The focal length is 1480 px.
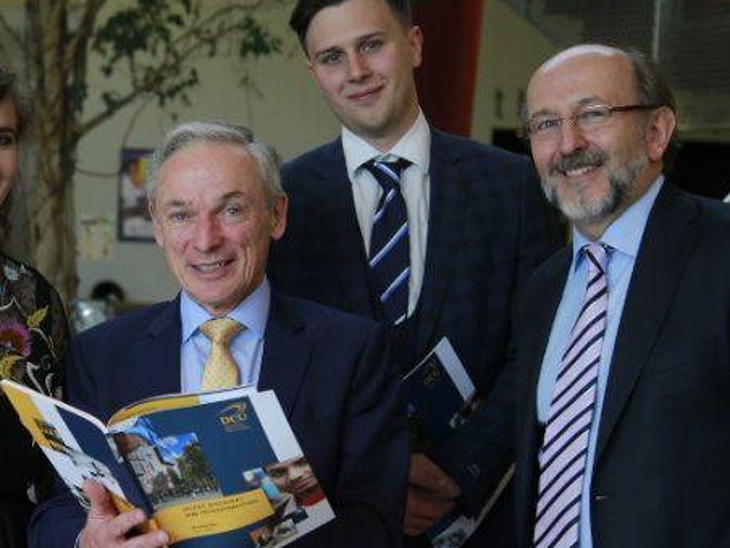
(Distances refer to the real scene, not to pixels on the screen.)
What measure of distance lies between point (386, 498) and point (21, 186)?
874 mm

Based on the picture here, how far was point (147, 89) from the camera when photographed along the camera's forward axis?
6822mm

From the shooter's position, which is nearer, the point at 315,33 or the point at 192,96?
the point at 315,33

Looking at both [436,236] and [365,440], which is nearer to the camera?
[365,440]

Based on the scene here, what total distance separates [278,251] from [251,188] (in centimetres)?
75

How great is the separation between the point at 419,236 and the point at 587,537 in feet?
2.77

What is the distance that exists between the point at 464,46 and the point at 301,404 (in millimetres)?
8899

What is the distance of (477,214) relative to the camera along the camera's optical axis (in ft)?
9.94

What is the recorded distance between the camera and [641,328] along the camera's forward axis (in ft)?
7.83

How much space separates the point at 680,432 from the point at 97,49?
16.1 feet

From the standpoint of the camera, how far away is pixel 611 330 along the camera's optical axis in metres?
2.48

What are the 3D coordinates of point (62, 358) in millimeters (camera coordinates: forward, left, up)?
(2504, 516, -143)

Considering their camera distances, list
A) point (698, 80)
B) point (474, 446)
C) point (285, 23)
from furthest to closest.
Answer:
point (285, 23)
point (698, 80)
point (474, 446)

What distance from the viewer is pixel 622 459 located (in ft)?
7.77

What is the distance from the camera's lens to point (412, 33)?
3111 mm

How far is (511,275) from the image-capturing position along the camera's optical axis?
120 inches

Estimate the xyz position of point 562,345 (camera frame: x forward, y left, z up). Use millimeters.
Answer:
(2576, -342, -123)

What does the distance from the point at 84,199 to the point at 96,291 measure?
1.06 m

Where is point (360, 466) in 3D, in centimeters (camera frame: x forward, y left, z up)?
(230, 1, -30)

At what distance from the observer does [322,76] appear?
3.03 metres

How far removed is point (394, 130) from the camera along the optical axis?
305cm

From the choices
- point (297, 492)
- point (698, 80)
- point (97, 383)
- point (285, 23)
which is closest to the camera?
point (297, 492)

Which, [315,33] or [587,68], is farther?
[315,33]
